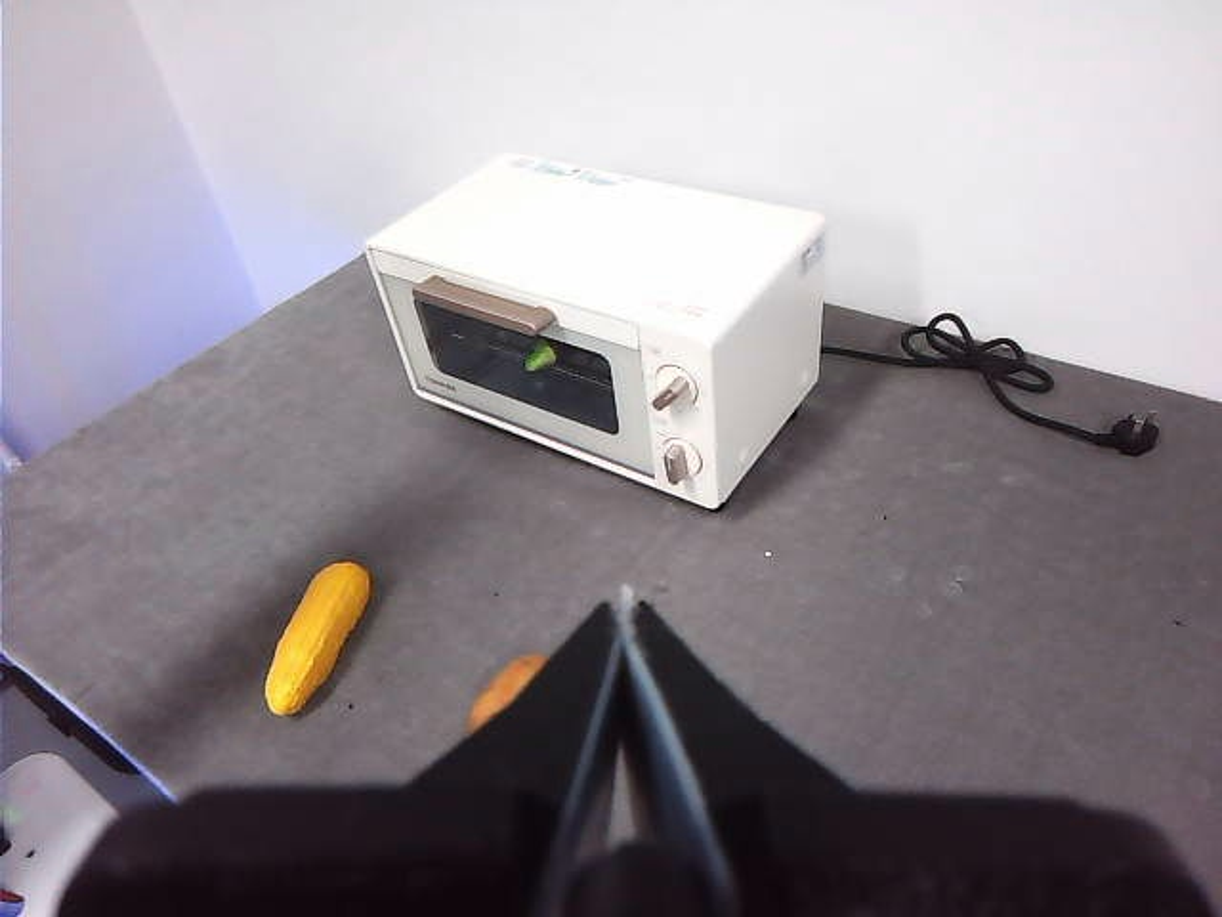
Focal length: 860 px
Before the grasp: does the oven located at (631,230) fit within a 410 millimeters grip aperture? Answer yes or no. yes
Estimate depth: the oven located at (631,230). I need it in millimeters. 739 millimeters
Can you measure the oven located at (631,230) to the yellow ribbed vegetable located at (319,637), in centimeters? 41.7 centimeters
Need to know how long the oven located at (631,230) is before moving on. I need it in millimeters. 425 millimeters
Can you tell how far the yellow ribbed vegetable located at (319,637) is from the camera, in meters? 0.661 meters
